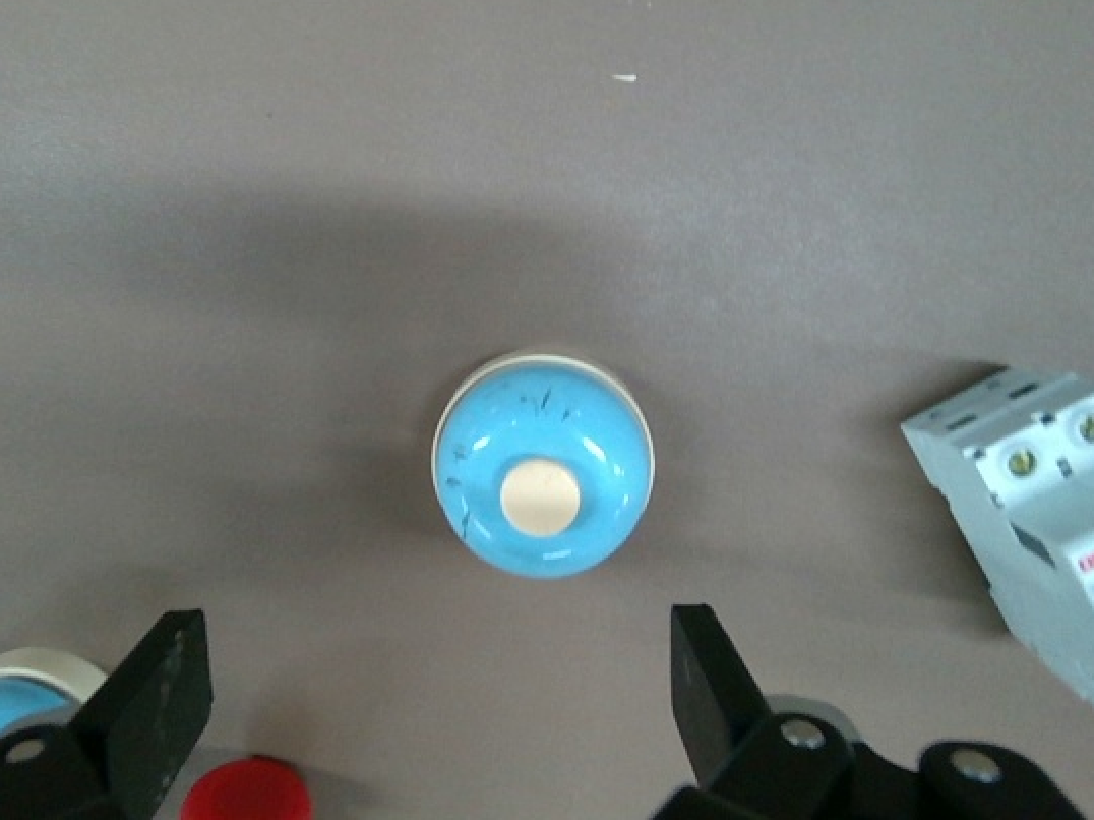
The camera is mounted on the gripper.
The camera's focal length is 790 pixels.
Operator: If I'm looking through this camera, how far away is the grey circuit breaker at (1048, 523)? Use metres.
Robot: 0.175 metres
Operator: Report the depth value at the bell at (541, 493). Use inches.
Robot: 7.7 inches
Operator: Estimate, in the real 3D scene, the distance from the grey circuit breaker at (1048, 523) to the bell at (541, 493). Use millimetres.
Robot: 114 millimetres
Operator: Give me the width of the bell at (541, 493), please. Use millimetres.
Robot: 59 millimetres
